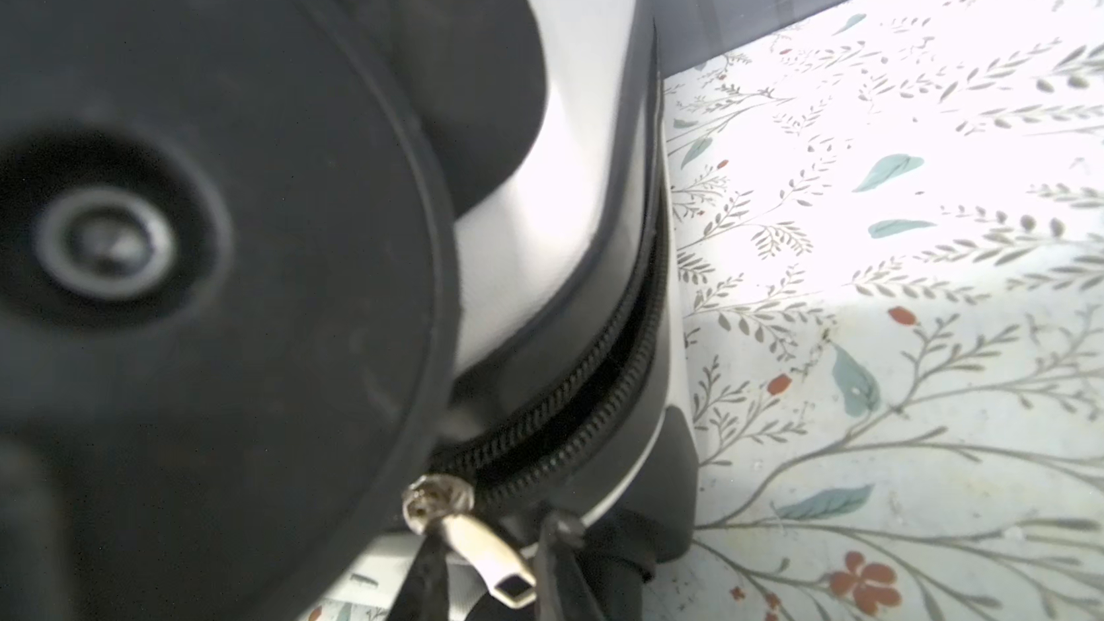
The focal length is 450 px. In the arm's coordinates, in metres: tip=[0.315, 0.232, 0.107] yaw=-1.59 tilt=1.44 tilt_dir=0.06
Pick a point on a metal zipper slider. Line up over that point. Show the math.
Metal zipper slider: pixel (502, 565)
Going straight down, the gripper lands at: (489, 556)
Offset right in the picture ≈ 0.005 m
Offset up in the picture ≈ -0.004 m
Picture right, in the arm's axes = (cos(yaw), sin(yaw)) = (cos(-1.59), sin(-1.59)) = (-0.019, -1.000)
Picture up, in the arm's axes = (-sin(yaw), cos(yaw)) = (1.000, -0.019)
Move = offset right * picture right + offset up * picture up = 0.005 * (-0.019, -1.000) + (-0.004) * (1.000, -0.019) = (-0.004, -0.005) m
Goal = tip + move = (0.315, 0.232) + (-0.004, -0.005) = (0.311, 0.227) m
Distance to move = sqrt((-0.004)^2 + (-0.005)^2) = 0.006 m
Lined up to begin with (within 0.02 m)? 0.006 < 0.02, so yes
